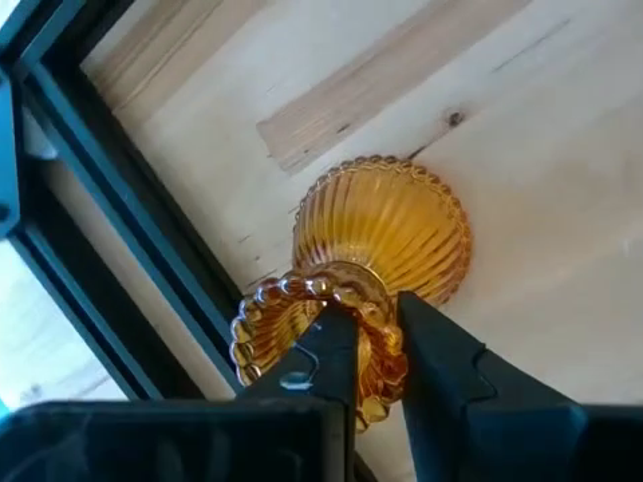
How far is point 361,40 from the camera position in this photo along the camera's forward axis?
16.3cm

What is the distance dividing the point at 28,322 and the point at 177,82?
16.6 cm

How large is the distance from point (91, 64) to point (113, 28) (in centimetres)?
2.0

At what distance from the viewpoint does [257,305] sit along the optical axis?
0.103 m

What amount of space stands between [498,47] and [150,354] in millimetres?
205

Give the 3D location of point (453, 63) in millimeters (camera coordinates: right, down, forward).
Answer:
(48, -64, 156)

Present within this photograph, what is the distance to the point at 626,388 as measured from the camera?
170 mm

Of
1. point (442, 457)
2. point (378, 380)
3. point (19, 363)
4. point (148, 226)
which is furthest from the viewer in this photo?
point (19, 363)

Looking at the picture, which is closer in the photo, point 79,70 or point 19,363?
point 79,70

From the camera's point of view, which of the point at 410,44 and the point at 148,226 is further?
the point at 148,226

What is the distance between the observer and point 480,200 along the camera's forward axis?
0.166 m

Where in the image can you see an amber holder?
(365, 269)

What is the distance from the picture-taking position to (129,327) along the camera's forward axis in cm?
21.7

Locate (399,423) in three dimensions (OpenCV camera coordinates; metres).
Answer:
(0.038, 0.088, 0.207)

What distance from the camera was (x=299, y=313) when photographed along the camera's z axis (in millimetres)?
107

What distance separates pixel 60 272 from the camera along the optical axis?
0.213m

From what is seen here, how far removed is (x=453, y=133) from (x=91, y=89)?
0.161 metres

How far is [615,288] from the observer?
16.0 centimetres
